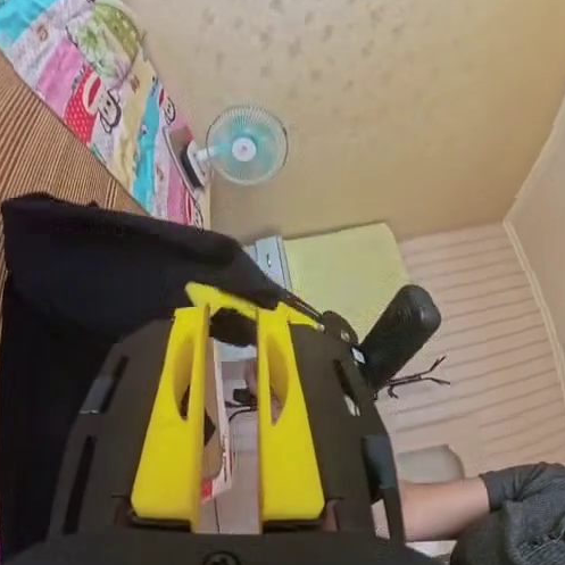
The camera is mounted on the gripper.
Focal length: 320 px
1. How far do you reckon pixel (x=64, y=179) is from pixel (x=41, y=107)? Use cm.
17.1 cm
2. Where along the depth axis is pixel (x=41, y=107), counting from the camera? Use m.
0.487 m
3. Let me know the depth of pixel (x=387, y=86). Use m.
1.372 m
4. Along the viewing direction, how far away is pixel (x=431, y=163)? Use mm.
1874 mm
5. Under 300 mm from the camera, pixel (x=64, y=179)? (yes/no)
no
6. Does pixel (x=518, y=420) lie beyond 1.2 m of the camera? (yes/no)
yes
